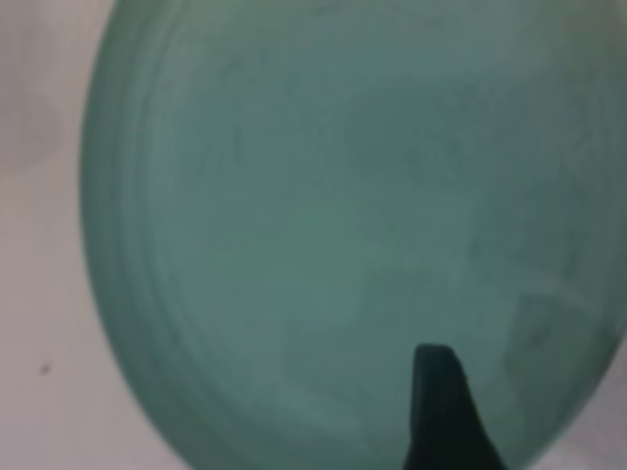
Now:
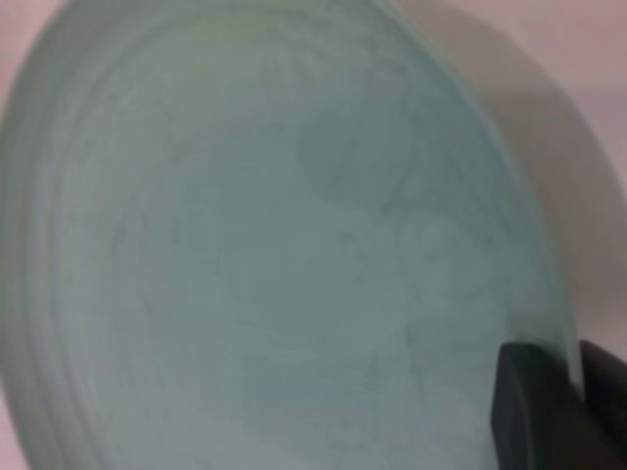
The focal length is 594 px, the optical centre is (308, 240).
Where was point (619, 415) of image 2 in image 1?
on the gripper
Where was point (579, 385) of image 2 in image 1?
on the gripper
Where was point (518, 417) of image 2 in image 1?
on the gripper
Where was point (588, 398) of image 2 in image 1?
on the gripper
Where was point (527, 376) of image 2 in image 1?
on the gripper
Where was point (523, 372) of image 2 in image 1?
on the gripper
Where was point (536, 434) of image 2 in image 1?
on the gripper
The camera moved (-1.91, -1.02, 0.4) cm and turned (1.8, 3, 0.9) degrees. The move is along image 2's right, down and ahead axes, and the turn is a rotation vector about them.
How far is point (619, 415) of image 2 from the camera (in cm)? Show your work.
Match in image 1: it moves with the camera, so can't triangulate
Estimated depth ≈ 10.5 cm
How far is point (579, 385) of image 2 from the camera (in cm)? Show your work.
Match in image 1: it moves with the camera, so can't triangulate
Estimated depth ≈ 11.7 cm
